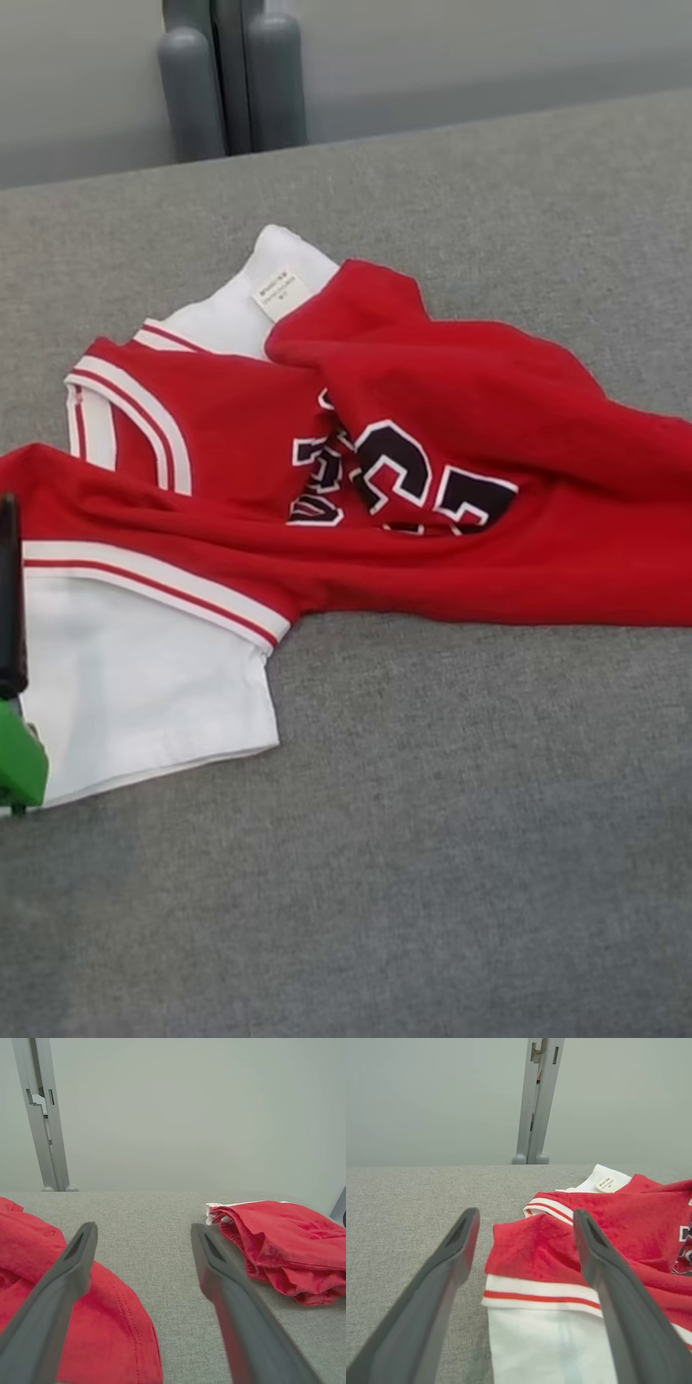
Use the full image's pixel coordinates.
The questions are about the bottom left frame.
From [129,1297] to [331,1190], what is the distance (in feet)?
3.019

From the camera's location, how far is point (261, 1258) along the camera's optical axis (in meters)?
0.227

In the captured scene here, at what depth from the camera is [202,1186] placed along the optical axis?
773 mm

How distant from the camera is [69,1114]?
0.579 m

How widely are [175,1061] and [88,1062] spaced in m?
0.209

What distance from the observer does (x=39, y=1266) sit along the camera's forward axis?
0.603 feet

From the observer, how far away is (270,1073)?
0.643m

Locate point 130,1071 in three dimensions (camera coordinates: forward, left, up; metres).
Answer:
(0.562, 0.103, 0.341)

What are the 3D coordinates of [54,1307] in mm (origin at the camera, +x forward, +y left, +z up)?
(62, 33, -27)

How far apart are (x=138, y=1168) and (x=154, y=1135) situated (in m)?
0.105

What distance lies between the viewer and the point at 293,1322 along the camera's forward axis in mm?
226

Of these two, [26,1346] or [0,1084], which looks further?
[0,1084]

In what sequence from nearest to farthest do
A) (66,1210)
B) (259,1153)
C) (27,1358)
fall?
(27,1358), (66,1210), (259,1153)

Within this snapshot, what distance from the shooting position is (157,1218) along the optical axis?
33.7 cm

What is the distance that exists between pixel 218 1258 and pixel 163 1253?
0.189 meters

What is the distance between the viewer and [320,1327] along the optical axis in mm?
226

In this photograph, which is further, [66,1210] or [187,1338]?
[66,1210]
